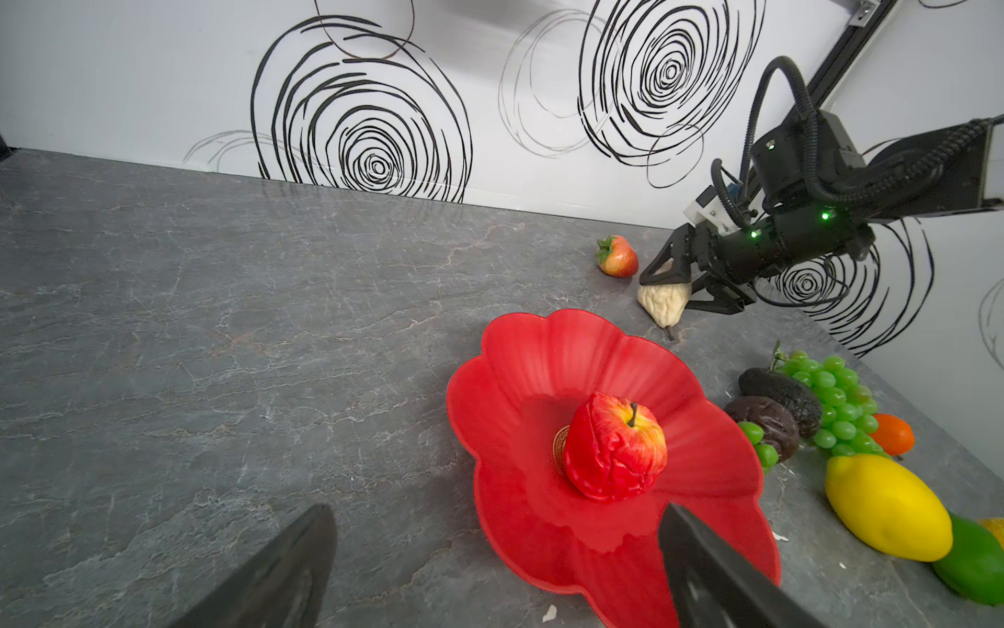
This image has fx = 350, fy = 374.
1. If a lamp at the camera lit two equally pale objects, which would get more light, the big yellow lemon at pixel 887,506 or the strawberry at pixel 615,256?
The big yellow lemon.
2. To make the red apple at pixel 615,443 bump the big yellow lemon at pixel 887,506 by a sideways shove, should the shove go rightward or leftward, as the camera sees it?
Rightward.
